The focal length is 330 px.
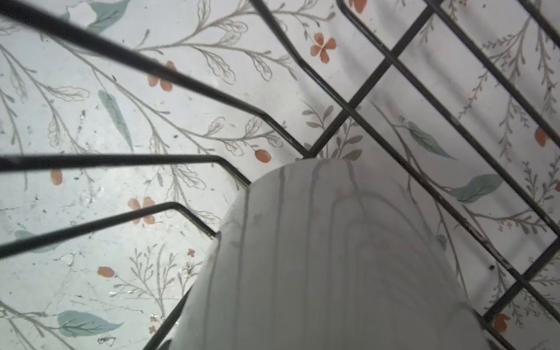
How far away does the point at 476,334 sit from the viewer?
0.068 m

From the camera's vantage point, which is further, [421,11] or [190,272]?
[190,272]

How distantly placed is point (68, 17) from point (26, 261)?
0.371 ft

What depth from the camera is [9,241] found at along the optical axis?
186 mm

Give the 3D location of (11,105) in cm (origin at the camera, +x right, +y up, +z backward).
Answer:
(-12.2, 3.0, -17.4)

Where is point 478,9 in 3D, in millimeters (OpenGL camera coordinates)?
(93, 73, -142)

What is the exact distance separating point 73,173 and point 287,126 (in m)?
0.105

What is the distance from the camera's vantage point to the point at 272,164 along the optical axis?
0.165 meters

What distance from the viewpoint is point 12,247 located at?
0.613ft

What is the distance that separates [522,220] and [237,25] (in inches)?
6.64

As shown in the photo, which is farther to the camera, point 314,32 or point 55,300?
point 55,300

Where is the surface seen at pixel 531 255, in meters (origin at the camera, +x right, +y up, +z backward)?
(0.133, -0.040, -0.159)

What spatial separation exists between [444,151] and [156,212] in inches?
5.74

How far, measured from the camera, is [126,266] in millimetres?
183

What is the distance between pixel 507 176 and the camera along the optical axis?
0.153 meters

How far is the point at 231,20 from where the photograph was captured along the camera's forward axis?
156 mm

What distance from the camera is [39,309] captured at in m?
0.192

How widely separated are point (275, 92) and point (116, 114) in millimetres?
75

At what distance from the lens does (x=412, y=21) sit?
146 millimetres

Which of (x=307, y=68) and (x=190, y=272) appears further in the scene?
(x=190, y=272)

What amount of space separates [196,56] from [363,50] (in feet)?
0.253
